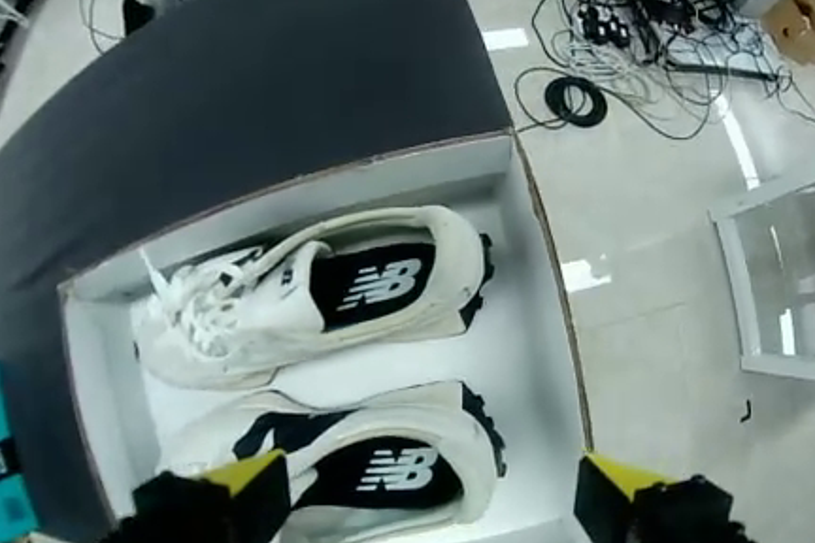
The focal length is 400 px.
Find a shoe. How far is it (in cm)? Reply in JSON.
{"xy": [395, 274], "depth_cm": 26.6}
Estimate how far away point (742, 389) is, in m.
1.060
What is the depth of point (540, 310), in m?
0.254
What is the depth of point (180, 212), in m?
0.324
